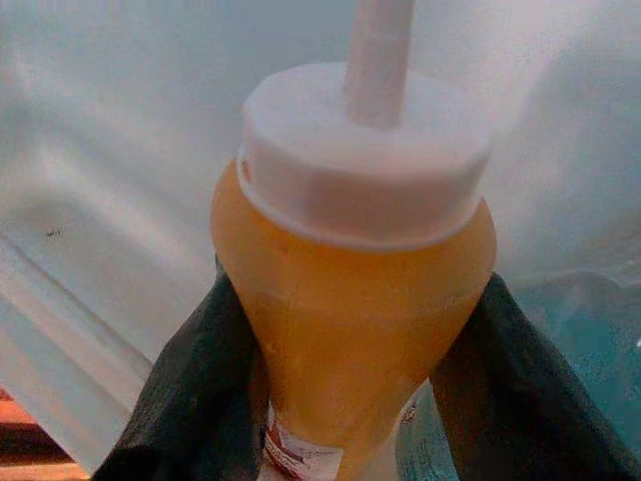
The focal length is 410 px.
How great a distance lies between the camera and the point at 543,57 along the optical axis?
4.00 inches

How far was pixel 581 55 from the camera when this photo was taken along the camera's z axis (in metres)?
0.099

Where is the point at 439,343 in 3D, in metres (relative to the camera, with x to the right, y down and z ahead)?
(0.019, 0.017, 0.064)

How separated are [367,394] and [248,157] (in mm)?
43

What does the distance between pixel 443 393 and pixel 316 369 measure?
30mm

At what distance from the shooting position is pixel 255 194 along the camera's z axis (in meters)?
0.061

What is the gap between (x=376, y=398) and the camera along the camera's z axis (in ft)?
0.225

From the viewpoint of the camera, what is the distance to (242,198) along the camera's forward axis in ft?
0.207

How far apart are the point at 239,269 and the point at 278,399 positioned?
0.094 ft

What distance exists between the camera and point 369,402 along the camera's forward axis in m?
0.069

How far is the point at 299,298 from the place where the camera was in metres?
0.056

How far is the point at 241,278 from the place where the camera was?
6.0 cm

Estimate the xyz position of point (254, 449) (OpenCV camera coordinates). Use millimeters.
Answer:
(-10, 36, 67)

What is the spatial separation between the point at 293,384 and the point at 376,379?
1.4 cm

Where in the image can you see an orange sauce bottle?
(351, 302)
